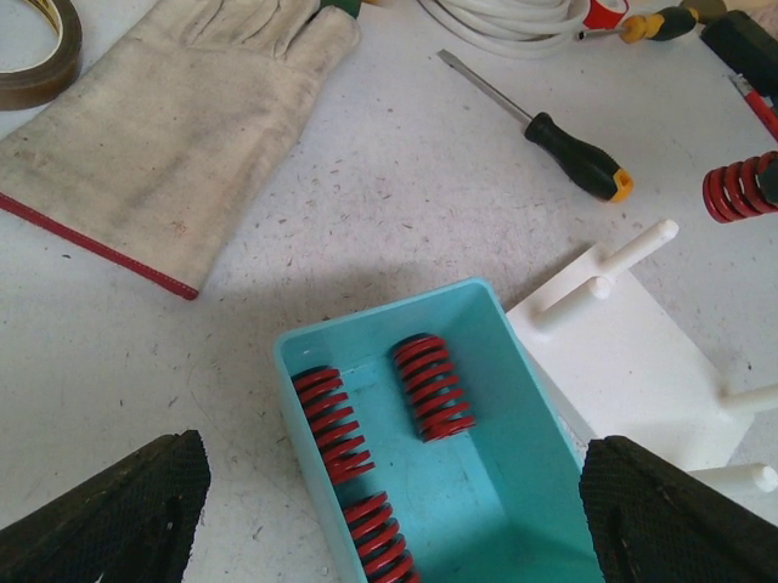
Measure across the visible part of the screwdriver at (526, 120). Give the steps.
True size ≈ 20.1 cm
Edge pixels: (437, 53), (626, 195)
Size in pixels = √((626 - 437)² + (195 - 53)²) = 236 px
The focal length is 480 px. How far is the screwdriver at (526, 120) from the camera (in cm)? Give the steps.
Distance from the camera = focal length · true size / size in pixels = 480 · 20.1 / 236 = 40.9 cm
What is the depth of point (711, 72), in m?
0.557
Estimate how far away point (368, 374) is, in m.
0.267
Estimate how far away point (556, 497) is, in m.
0.223
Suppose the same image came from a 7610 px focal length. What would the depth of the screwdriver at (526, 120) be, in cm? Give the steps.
Distance from the camera = focal length · true size / size in pixels = 7610 · 20.1 / 236 = 648.1 cm
